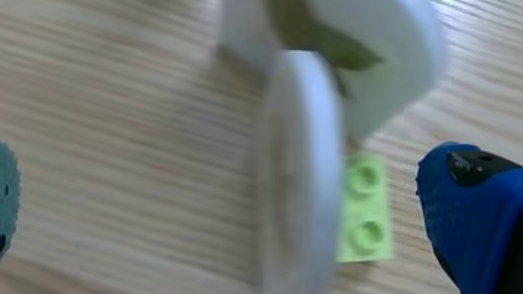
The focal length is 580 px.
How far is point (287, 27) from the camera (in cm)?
15.2
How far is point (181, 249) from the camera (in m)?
0.189
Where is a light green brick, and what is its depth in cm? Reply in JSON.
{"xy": [366, 212], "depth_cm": 17.9}
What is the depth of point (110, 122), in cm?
19.5
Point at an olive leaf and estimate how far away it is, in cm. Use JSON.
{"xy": [297, 22], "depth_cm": 14.6}
